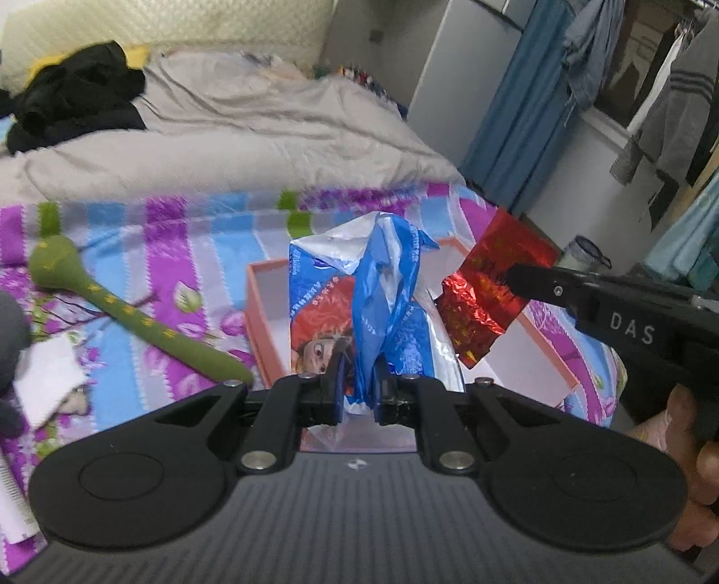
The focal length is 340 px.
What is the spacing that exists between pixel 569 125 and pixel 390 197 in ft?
5.889

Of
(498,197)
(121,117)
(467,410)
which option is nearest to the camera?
(467,410)

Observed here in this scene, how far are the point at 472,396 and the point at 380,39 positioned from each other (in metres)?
2.300

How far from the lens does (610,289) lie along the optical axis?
123mm

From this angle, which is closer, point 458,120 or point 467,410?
point 467,410

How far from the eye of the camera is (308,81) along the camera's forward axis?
1.028 metres

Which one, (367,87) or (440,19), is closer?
(440,19)

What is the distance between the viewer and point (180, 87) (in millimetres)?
728

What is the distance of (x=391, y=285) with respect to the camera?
0.151 meters

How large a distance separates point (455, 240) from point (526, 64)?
213.6cm

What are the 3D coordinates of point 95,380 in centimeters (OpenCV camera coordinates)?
(-33.8, 12.7, 32.0)

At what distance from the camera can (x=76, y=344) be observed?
1.107 ft

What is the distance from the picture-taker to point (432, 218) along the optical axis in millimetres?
752

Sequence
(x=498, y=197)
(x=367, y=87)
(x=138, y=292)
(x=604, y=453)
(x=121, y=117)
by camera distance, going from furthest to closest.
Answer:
1. (x=498, y=197)
2. (x=367, y=87)
3. (x=121, y=117)
4. (x=138, y=292)
5. (x=604, y=453)

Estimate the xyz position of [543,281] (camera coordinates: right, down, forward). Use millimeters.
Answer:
(99, 0, 161)

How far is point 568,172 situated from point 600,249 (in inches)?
22.40

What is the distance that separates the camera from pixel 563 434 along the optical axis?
0.198 ft

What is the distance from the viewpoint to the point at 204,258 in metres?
0.505

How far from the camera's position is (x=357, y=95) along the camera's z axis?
108.9cm

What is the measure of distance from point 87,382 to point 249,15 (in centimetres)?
176.8

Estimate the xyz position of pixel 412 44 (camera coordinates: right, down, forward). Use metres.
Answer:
(0.316, -1.389, 1.593)

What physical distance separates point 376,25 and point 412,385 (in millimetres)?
2263
